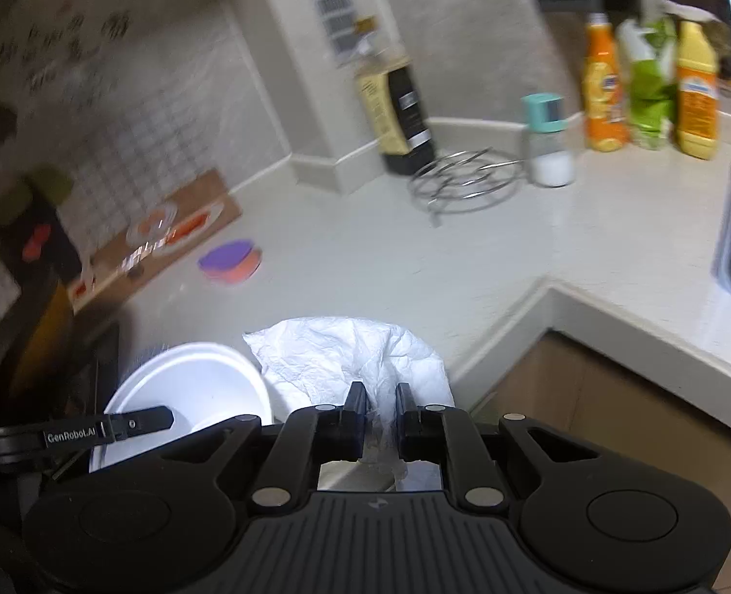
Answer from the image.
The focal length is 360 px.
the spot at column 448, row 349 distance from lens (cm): 28
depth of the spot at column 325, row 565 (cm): 4
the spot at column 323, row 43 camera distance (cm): 47
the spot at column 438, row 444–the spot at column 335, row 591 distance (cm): 6
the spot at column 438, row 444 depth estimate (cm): 9
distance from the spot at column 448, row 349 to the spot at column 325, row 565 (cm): 25
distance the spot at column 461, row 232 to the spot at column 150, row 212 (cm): 57
